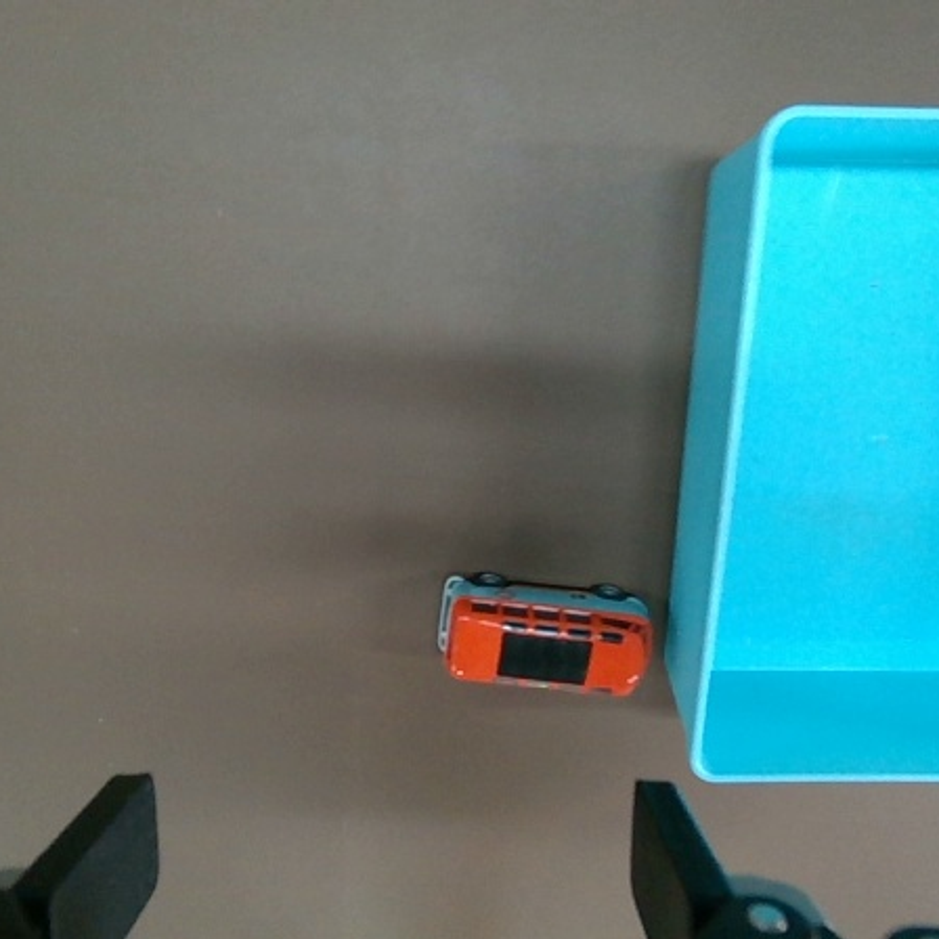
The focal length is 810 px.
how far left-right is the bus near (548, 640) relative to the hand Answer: 6.1 cm to the right
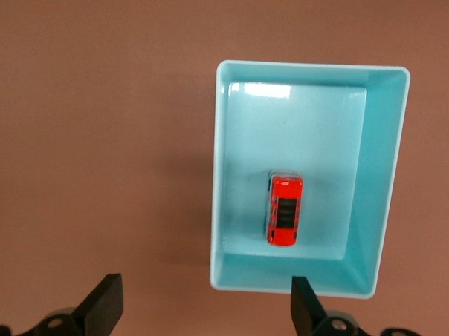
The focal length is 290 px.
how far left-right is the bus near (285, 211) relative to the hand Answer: 10.1 cm to the right
